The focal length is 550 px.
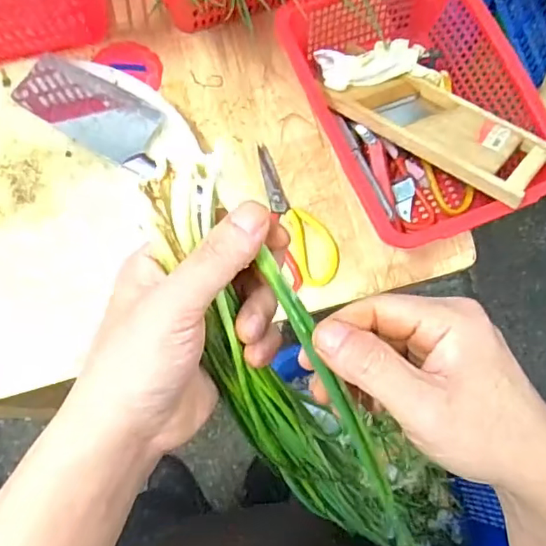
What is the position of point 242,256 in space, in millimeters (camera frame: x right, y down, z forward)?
(-14, -8, 263)

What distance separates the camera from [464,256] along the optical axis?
70.1 centimetres

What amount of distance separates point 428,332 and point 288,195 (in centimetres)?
47.9

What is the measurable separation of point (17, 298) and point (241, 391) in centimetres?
44.2

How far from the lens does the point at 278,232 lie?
0.917ft

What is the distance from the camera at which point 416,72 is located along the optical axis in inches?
28.10

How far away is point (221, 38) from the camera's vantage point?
77.1 centimetres

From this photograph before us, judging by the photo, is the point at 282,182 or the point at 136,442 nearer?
the point at 136,442

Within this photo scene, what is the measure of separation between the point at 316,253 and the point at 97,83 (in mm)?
340

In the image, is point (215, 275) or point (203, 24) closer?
point (215, 275)

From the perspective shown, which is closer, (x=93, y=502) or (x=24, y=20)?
(x=93, y=502)

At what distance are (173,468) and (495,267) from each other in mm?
963

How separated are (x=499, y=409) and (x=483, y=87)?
0.597 meters

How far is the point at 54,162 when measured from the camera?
67.4 centimetres

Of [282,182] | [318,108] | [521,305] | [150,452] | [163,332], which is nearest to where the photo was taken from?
[163,332]

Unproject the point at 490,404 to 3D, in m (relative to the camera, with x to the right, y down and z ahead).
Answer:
(0.098, 0.059, 0.242)

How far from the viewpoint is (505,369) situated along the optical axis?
9.81 inches

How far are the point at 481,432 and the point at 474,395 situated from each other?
0.054ft

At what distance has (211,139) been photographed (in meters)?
0.727

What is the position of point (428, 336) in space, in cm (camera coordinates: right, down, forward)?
(7.5, 3.1, 26.2)

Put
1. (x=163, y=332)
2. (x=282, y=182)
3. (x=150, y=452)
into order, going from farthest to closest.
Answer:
(x=282, y=182)
(x=150, y=452)
(x=163, y=332)

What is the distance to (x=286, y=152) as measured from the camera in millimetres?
730

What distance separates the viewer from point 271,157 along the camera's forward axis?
725 mm
